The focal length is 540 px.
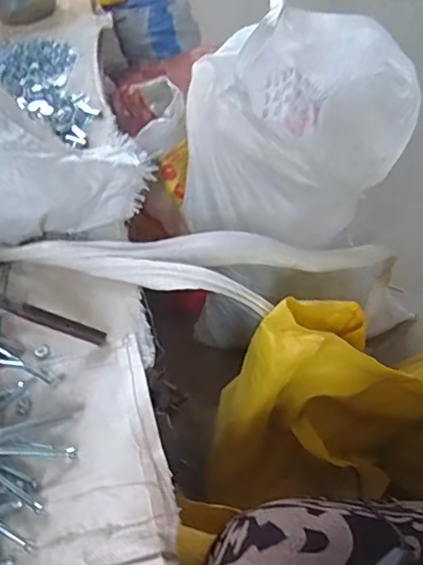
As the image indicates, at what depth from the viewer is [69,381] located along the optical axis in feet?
1.846

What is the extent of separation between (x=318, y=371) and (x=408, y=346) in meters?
0.510

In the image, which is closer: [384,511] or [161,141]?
[384,511]

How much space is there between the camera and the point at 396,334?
1106 millimetres

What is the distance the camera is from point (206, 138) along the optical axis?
856 millimetres

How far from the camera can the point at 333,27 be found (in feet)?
2.804

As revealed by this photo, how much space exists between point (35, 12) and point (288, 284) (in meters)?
0.774

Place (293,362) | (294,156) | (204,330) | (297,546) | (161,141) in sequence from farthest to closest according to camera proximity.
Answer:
(204,330), (161,141), (294,156), (293,362), (297,546)

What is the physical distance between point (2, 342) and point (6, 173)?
194 mm

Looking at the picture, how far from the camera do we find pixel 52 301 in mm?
649

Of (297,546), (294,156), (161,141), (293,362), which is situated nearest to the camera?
(297,546)

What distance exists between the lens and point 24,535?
455 mm

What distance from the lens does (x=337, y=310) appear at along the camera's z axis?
2.247 feet

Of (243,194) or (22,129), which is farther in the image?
(243,194)

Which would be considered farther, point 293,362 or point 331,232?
point 331,232

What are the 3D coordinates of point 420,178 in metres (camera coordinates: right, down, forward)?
(0.525, -0.259, 1.353)

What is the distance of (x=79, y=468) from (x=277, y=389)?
0.277m

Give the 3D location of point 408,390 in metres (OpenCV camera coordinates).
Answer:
(0.253, 0.139, 0.673)

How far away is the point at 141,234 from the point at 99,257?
51.1cm

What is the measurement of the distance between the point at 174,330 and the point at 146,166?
50.0 centimetres

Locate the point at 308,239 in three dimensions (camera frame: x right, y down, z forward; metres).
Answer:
(0.157, -0.069, 0.873)

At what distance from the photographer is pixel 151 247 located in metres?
0.677

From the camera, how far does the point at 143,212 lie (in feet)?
3.711
